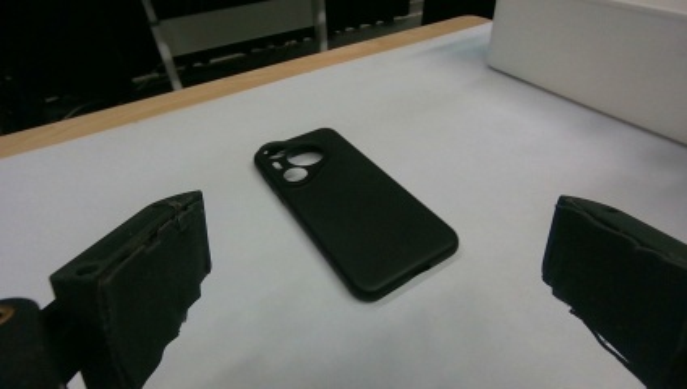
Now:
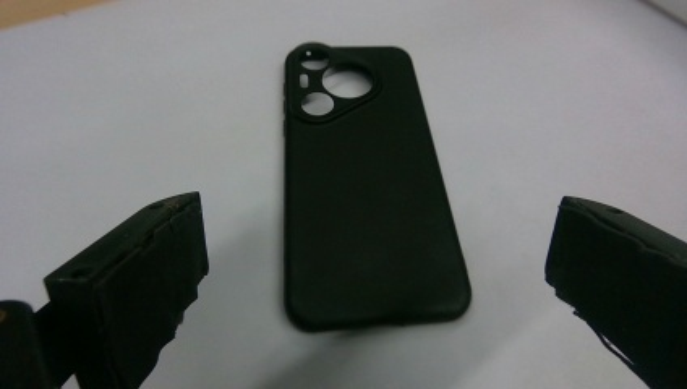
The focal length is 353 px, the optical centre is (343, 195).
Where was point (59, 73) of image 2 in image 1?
[128, 153]
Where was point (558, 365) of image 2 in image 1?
[462, 307]
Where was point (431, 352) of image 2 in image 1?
[367, 300]
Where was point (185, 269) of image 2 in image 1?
on the gripper
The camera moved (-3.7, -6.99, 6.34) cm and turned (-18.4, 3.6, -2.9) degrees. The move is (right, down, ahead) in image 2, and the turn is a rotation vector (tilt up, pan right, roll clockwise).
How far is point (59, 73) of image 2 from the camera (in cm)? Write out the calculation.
Match in image 1: (128, 153)
Lens distortion: small
Without the rotation = (128, 153) rotated by (18.4, -3.6, 2.9) degrees = (77, 10)
Parallax in y = 10 − 73 = -63 px
Pixels from centre = 10 − 195 = -185 px
Depth = (focal length × move down − pixels from centre × move ahead) / parallax = (353 × (-6.99) − (-185) × 6.34) / (-63) = (-2467.47 − (-1172.9)) / (-63) = -1294.57 / (-63) = 20.5 cm
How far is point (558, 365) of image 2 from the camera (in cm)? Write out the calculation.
Match in image 1: (462, 307)
Lens distortion: small
Without the rotation = (462, 307) rotated by (18.4, -3.6, 2.9) degrees = (430, 194)
Parallax in y = 194 − 365 = -171 px
Pixels from centre = 194 − 195 = -1 px
Depth = (focal length × move down − pixels from centre × move ahead) / parallax = (353 × (-6.99) − (-1) × 6.34) / (-171) = (-2467.47 − (-6.34)) / (-171) = -2461.13 / (-171) = 14.4 cm
